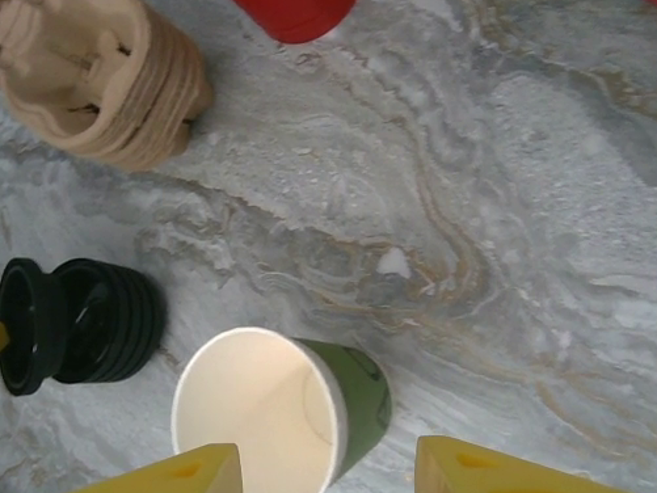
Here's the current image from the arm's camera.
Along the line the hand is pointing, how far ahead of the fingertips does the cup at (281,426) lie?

Close to 16.5 cm.

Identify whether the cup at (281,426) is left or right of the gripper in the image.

Left, I think.

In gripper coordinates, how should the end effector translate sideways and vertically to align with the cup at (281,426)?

It's 2.4 cm left and 14.1 cm down in the gripper's frame.

